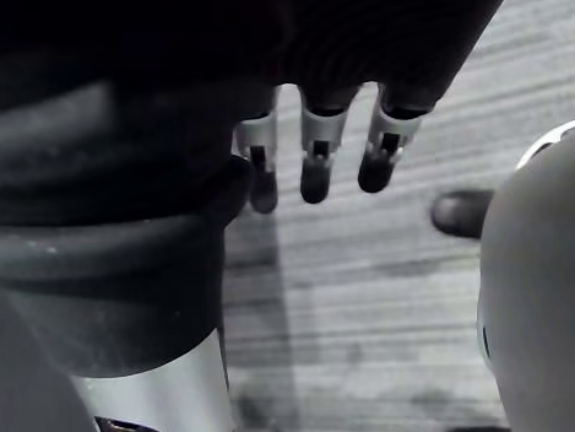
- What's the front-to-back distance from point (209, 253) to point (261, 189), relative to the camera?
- 92 mm
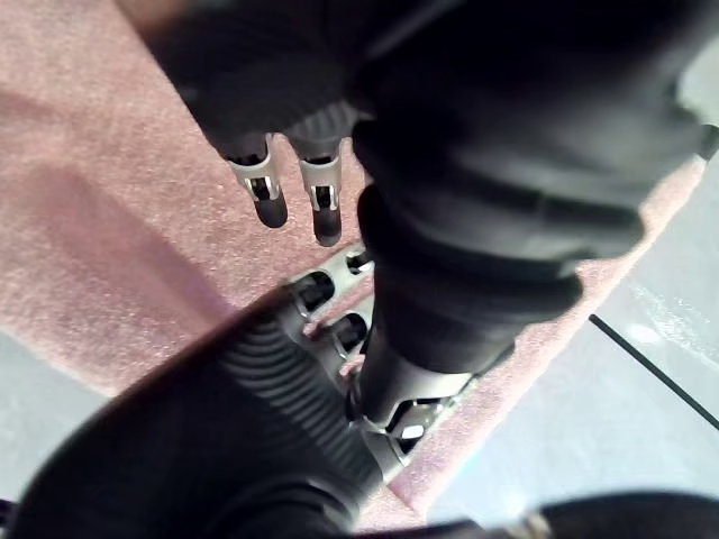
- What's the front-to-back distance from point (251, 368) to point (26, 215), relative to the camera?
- 144 mm
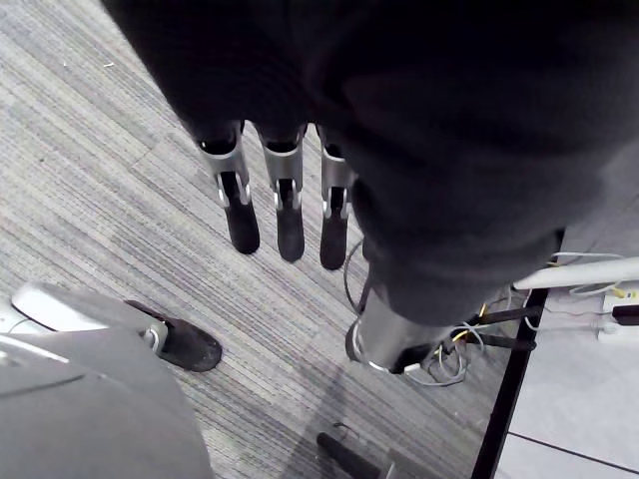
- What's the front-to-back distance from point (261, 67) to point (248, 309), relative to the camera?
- 526 mm
